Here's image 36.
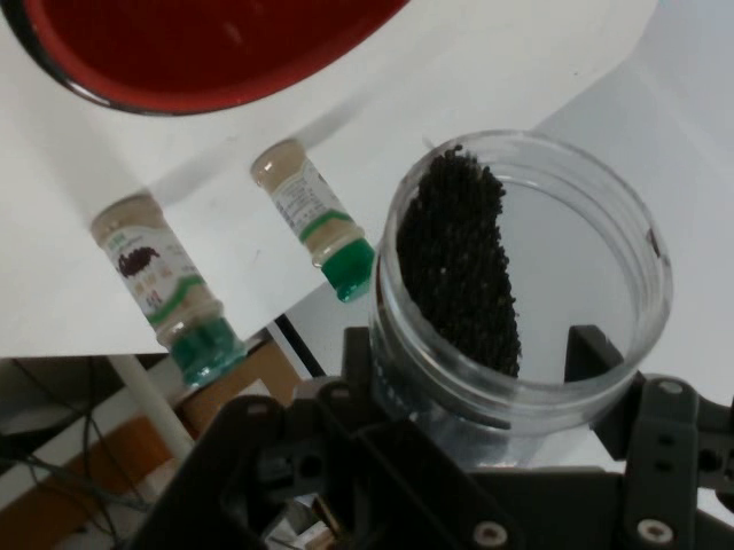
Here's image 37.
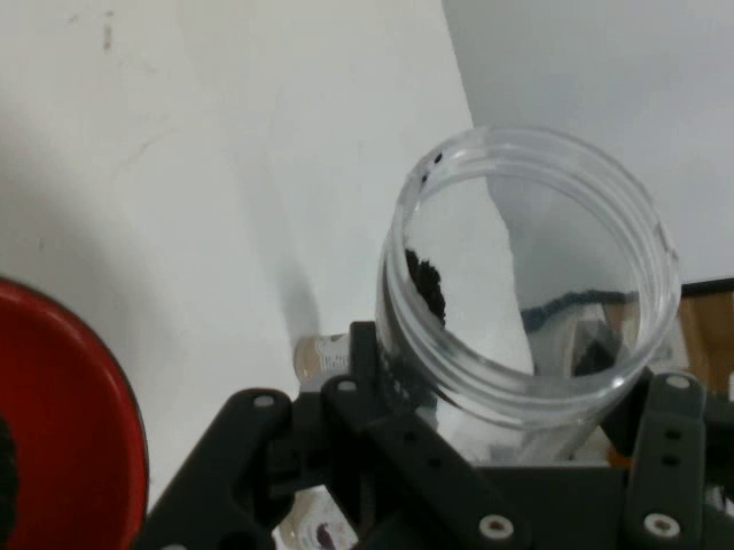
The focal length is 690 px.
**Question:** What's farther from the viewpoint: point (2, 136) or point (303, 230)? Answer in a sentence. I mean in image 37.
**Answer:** Point (303, 230) is the farther one.

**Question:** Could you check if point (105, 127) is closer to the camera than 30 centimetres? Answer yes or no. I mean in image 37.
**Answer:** No.

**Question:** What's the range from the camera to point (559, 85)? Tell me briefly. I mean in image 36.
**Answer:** 72.4 centimetres.

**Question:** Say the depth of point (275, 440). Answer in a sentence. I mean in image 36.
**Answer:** I'd say 13.2 centimetres.

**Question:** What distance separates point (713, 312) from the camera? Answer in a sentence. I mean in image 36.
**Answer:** The depth is 102.7 centimetres.

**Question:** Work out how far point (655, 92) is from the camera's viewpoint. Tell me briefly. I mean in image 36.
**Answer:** Looks like 101.9 centimetres.

